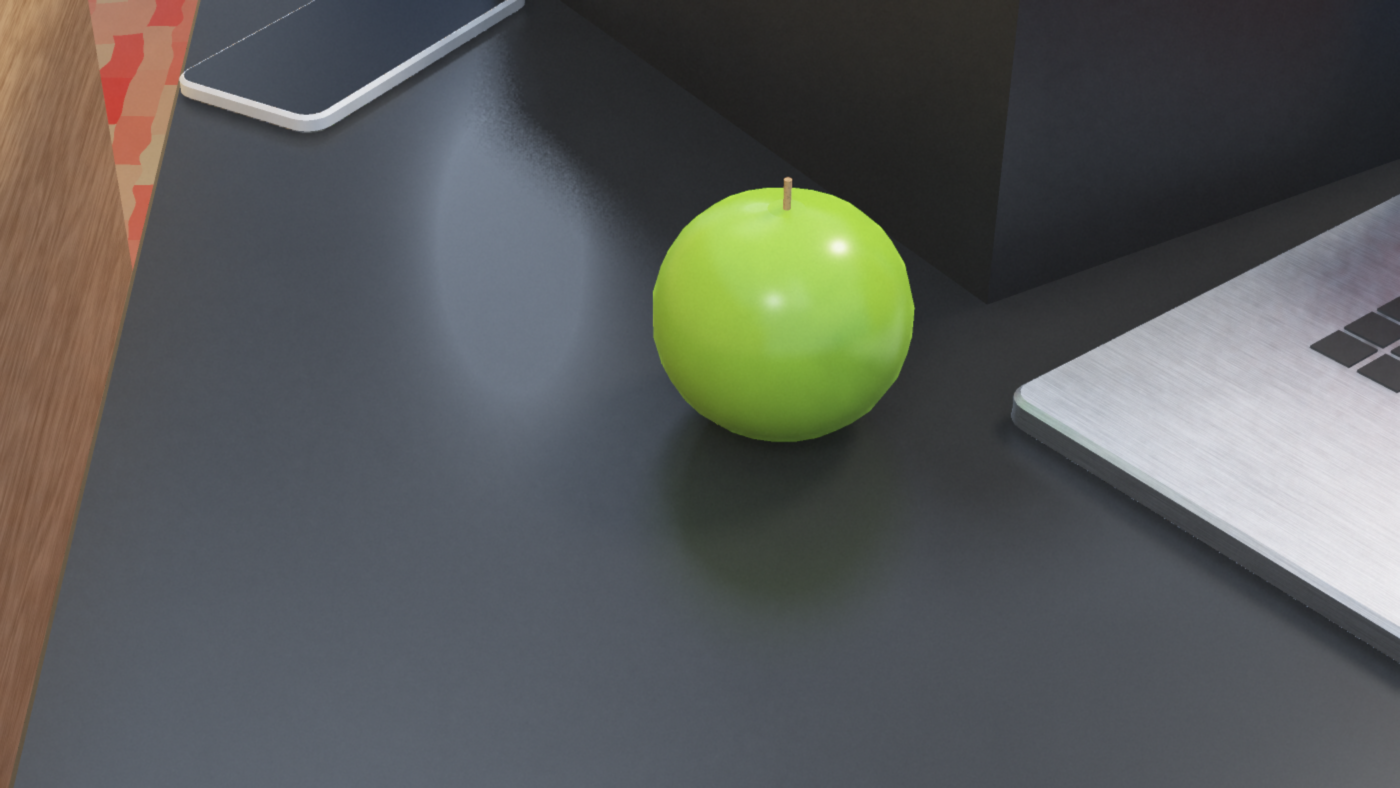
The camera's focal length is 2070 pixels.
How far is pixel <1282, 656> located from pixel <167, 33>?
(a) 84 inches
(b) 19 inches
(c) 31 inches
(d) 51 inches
(a) 84 inches

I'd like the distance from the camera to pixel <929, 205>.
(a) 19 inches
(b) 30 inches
(b) 30 inches

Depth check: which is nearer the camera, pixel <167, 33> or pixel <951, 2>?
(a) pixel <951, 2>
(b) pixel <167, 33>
(a) pixel <951, 2>

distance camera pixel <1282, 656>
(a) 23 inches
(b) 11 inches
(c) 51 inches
(a) 23 inches

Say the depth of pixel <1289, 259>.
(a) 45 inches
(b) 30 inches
(b) 30 inches

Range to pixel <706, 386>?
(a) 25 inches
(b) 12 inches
(a) 25 inches

